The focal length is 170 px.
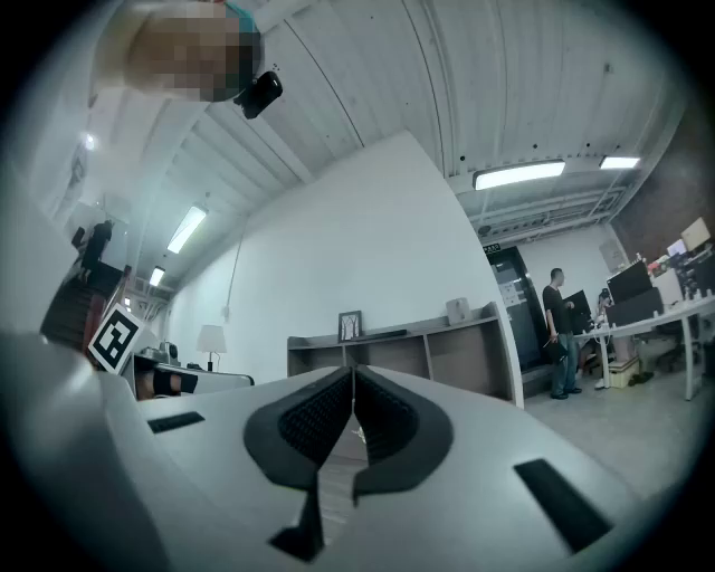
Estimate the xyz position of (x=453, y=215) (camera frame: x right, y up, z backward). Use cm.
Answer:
(47.7, 34.8, -75.4)

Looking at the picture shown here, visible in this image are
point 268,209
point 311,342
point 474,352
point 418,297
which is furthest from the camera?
point 268,209

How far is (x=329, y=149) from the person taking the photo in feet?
4.34

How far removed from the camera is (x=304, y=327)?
0.91 meters

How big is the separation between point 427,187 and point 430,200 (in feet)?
0.37

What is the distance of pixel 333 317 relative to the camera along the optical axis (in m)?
0.85

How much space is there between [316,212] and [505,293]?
2736mm

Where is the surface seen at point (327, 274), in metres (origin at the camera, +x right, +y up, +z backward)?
(-0.176, 0.056, -0.965)

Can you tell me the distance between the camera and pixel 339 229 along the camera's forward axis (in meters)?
1.05

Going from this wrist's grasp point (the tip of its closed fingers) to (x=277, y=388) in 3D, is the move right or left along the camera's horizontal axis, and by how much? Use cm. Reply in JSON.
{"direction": "left", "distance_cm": 3.1}

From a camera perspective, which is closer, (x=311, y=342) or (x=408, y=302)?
(x=408, y=302)

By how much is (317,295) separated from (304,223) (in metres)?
0.64

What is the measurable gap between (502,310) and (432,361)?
338 mm

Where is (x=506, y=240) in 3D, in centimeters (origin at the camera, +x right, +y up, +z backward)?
(259.6, 75.6, -235.6)

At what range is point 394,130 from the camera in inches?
46.63

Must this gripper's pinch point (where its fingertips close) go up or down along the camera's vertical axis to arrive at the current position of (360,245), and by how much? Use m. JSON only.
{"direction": "up", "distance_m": 0.271}

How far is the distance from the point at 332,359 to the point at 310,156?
5.624ft

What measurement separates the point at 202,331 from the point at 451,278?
1.42 meters

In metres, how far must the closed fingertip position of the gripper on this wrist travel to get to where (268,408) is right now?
0.06

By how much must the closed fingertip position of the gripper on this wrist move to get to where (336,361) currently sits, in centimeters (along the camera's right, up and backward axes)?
(-9.4, -31.2, -64.5)

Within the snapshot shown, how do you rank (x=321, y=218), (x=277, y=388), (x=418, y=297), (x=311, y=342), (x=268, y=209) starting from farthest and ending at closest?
(x=268, y=209)
(x=321, y=218)
(x=311, y=342)
(x=418, y=297)
(x=277, y=388)

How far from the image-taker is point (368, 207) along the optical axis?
1009 millimetres

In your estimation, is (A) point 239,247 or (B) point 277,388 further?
(A) point 239,247

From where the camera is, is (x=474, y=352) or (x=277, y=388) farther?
(x=474, y=352)

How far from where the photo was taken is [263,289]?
1.20 metres

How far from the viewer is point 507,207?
5.959 ft

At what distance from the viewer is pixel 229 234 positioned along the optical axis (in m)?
2.02
